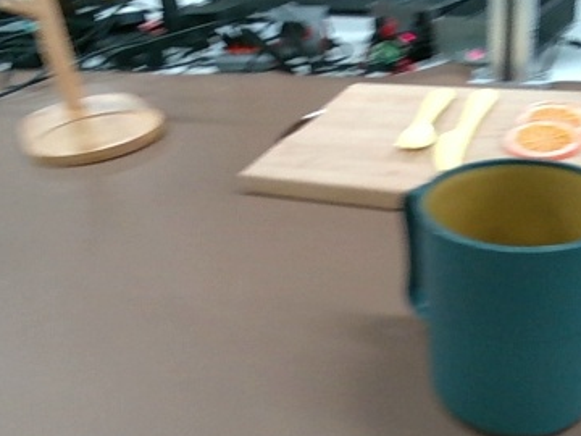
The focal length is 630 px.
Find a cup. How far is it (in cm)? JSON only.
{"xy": [505, 385], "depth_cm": 25.6}
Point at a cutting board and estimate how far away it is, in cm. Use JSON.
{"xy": [341, 159], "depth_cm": 50.8}
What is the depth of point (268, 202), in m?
0.49
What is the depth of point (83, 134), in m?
0.64
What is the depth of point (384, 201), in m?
0.46
